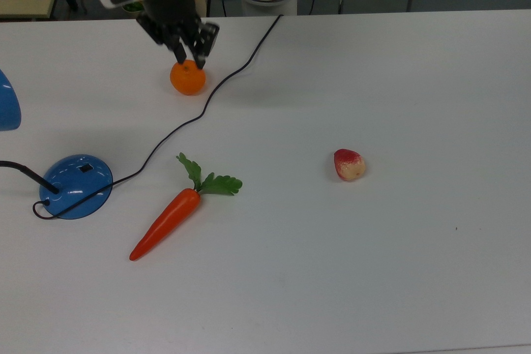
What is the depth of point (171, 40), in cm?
72.0
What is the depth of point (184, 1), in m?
0.629
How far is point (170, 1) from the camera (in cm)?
61.3
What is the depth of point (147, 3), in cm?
61.9
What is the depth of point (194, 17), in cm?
66.9
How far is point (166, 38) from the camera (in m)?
0.712
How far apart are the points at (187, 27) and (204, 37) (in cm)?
2.9
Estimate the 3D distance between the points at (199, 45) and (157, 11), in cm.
11.3
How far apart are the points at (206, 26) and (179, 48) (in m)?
0.098
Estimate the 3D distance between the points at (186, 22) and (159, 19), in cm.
4.4
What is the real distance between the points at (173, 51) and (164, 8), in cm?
13.2
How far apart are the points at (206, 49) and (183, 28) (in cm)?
4.9
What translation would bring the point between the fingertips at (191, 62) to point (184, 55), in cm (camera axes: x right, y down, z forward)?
-1.3, -1.3, -0.1
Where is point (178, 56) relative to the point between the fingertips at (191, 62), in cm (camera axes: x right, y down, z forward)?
-1.7, -0.5, -2.1
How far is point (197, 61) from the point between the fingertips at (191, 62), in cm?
3.1
